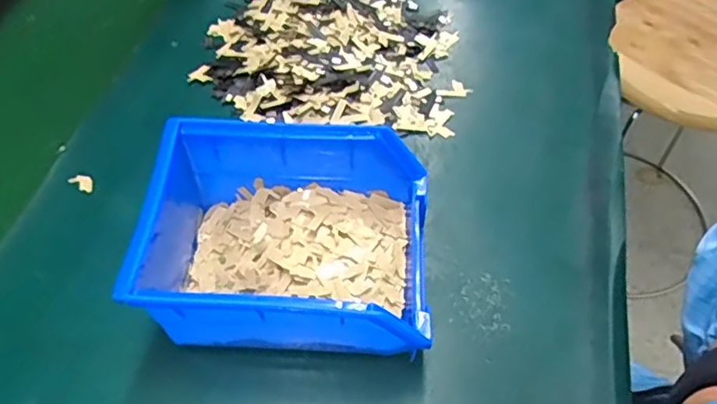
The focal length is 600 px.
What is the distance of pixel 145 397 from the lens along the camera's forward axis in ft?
0.984

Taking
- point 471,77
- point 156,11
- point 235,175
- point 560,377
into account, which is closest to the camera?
point 560,377

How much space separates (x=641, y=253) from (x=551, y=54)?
0.835 m

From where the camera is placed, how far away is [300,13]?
47.8cm

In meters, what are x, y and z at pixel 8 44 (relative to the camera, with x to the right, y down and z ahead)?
(-0.279, -0.126, 0.481)

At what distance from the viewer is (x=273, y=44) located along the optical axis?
1.499ft

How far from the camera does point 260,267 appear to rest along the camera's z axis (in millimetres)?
325

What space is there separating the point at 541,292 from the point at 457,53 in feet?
0.677

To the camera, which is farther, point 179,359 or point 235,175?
point 235,175

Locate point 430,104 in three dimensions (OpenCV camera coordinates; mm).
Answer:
(51, -69, 427)

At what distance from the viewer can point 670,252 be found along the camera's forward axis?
117.6 centimetres

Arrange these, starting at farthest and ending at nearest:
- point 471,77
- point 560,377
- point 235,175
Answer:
point 471,77 > point 235,175 > point 560,377

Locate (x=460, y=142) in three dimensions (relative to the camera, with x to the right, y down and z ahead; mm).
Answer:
(70, -41, 411)

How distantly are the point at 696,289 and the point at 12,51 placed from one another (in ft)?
1.628

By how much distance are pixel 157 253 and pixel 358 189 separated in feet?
0.380

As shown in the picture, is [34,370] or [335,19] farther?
[335,19]

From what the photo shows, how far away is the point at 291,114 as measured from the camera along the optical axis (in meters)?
0.415

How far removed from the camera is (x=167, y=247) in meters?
0.330

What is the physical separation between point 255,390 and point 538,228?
0.634 ft

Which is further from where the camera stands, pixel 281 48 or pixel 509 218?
pixel 281 48

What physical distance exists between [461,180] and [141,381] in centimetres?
22.2

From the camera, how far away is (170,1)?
0.508m

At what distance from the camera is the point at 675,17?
0.951m
